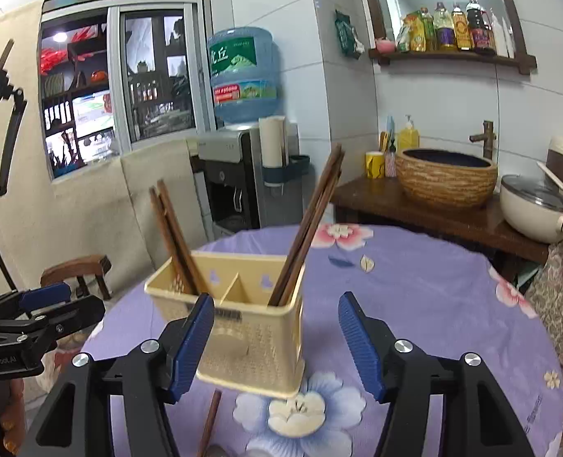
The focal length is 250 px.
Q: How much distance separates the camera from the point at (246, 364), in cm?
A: About 22.8 cm.
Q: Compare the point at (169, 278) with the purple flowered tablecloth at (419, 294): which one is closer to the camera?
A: The point at (169, 278).
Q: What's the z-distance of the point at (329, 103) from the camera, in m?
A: About 0.833 m.
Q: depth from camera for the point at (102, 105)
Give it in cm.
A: About 81.9 cm.
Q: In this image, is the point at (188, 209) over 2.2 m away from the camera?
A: No.
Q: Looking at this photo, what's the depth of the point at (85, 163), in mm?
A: About 807 mm.
